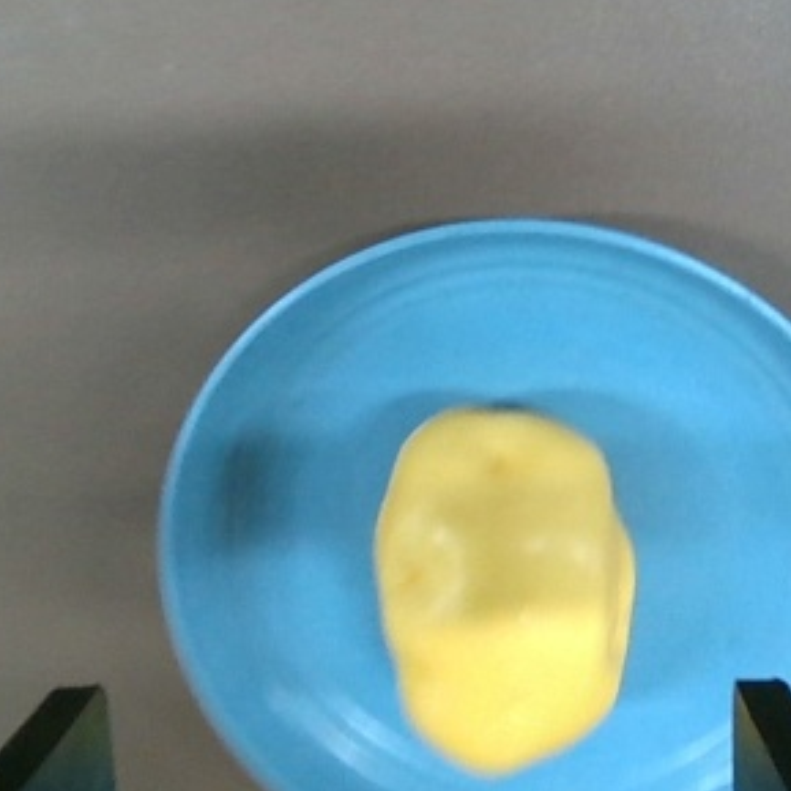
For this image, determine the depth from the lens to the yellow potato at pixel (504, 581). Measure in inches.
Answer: The depth is 9.3 inches.
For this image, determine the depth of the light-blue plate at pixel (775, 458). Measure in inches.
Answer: The depth is 10.6 inches.
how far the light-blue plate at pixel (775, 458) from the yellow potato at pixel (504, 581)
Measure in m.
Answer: Roughly 0.080 metres.
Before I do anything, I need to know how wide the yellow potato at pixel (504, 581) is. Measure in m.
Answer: That'd be about 0.062 metres.
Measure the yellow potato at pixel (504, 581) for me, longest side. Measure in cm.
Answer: 8.8 centimetres or so.
